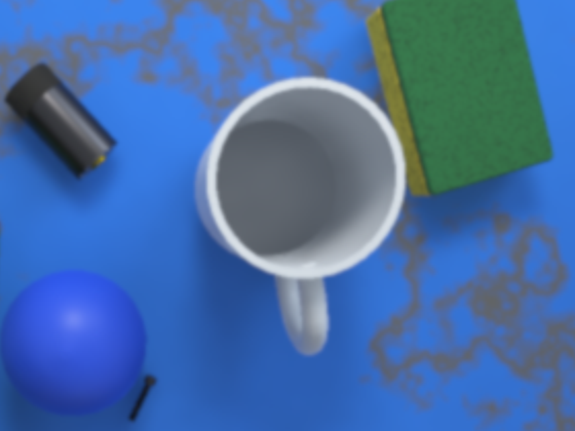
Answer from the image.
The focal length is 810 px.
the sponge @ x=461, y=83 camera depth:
383 mm
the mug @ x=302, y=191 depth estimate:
400 mm
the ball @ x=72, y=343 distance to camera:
322 mm
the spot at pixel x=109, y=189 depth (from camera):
390 mm
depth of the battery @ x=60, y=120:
361 mm
